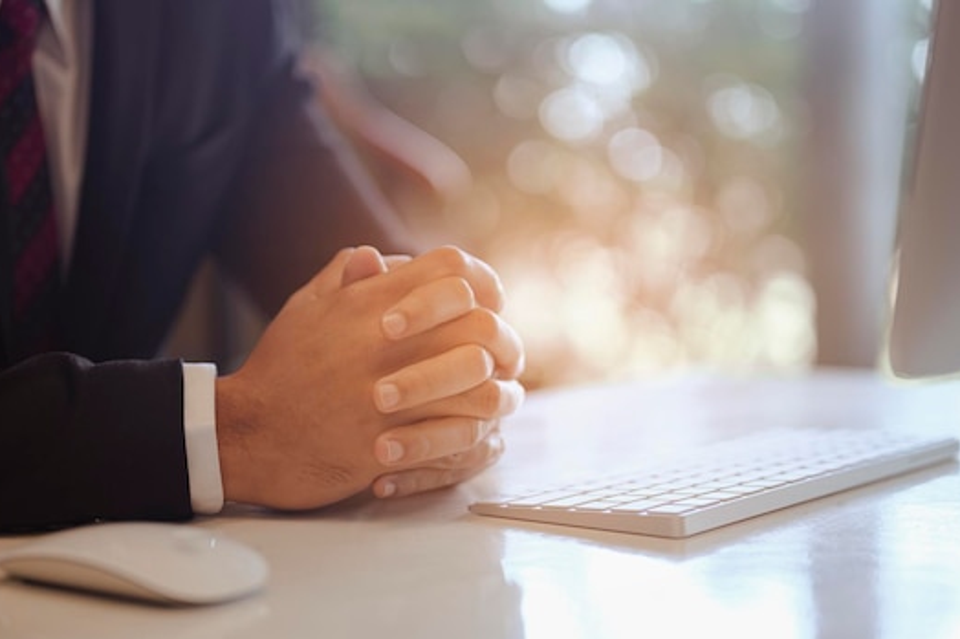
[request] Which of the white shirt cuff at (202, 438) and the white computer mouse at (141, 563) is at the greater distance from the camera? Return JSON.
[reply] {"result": "white shirt cuff"}
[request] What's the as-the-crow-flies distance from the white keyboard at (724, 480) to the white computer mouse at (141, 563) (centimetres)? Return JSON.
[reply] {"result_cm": 30.1}
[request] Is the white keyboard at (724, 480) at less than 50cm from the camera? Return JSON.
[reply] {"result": false}
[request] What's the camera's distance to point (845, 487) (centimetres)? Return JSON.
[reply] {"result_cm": 94.3}
